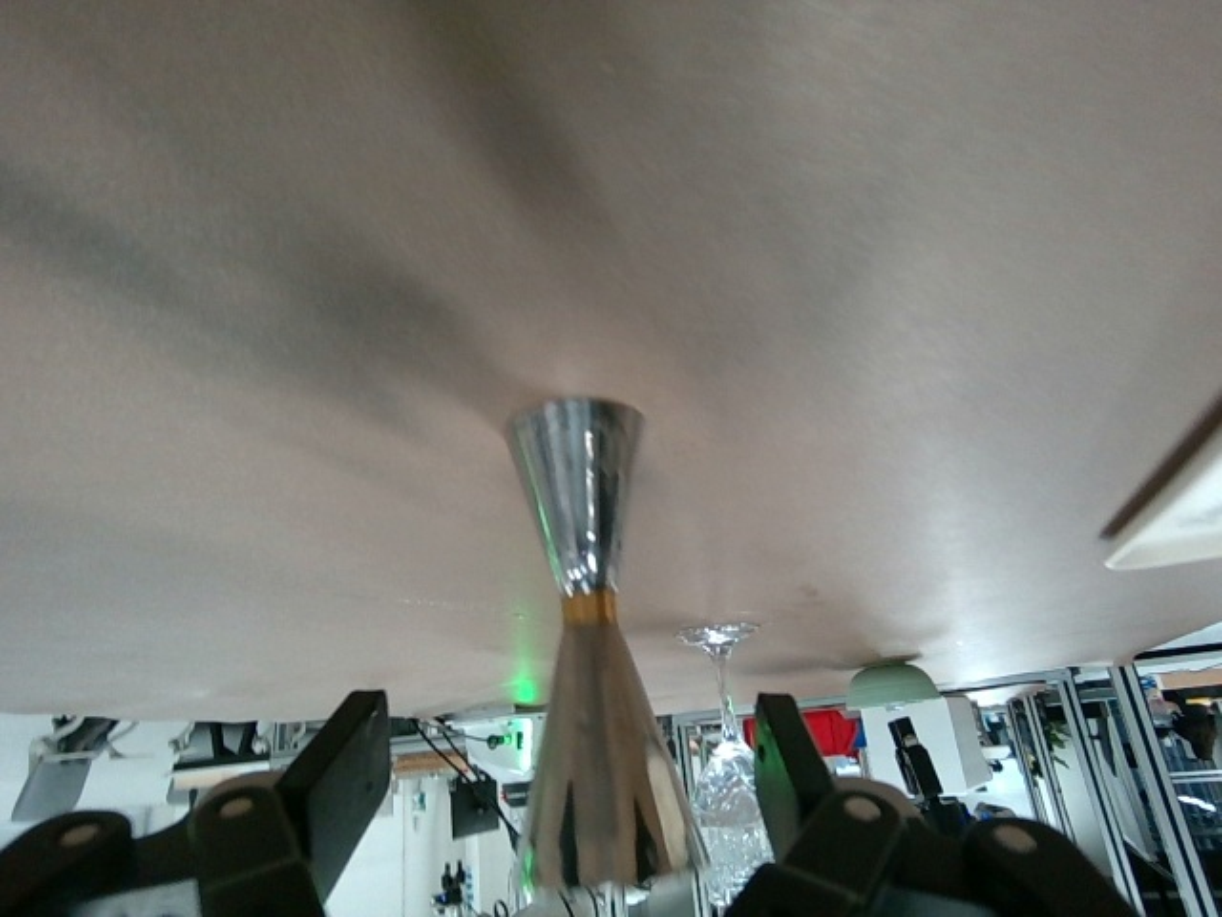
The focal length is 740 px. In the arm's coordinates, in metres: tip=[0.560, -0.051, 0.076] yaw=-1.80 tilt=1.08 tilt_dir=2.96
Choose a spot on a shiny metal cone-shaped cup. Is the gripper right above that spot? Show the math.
Shiny metal cone-shaped cup: pixel (608, 820)
Going straight down, the gripper lands at: (570, 746)
Gap right in the image ≈ 0.007 m
Gap up in the image ≈ -0.002 m
Image right, in the arm's axes = (cos(yaw), sin(yaw)) = (cos(-1.80), sin(-1.80)) = (-0.227, -0.974)
Image up, in the arm's axes = (-sin(yaw), cos(yaw)) = (0.974, -0.227)
Move = gap right · image right + gap up · image up = 0.007 · (-0.227, -0.974) + (-0.002) · (0.974, -0.227) = (-0.004, -0.006) m
New position = tip + move = (0.560, -0.051) + (-0.004, -0.006) = (0.556, -0.057) m
Length of the move = √((-0.004)² + (-0.006)²) = 0.007 m
Lined up (within 0.02 m)? 0.007 < 0.02, so yes
